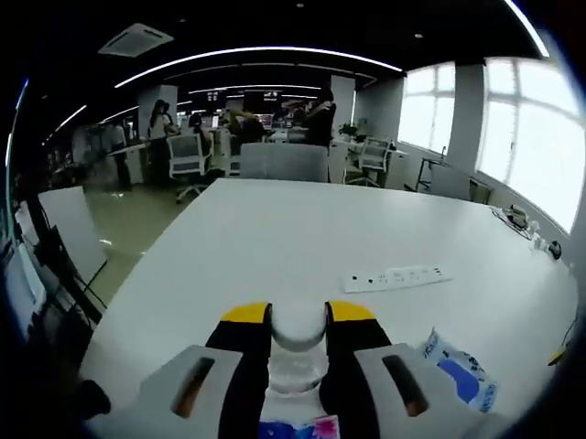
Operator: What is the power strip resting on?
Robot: On the table
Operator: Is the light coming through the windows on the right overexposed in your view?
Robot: Yes, the windows on the right look washed out and very bright.
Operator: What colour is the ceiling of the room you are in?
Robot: The ceiling is black.
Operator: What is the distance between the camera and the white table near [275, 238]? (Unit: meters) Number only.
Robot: 0.46
